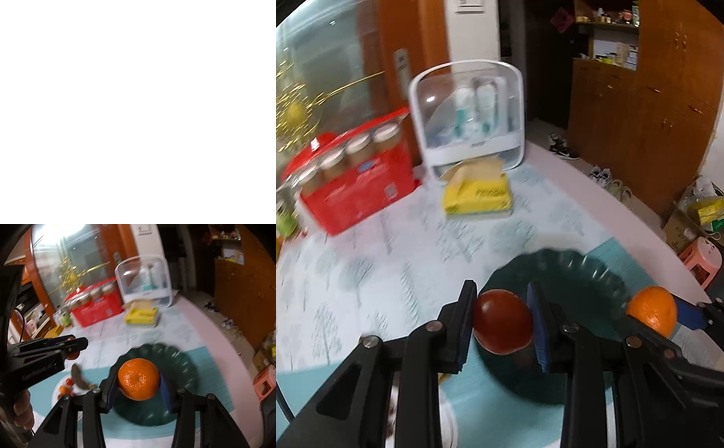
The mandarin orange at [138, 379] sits 3.8 in from the camera.
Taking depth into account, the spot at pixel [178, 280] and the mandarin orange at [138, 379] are 127.3 in apart.
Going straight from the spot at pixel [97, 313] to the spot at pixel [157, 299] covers 13.6 in.
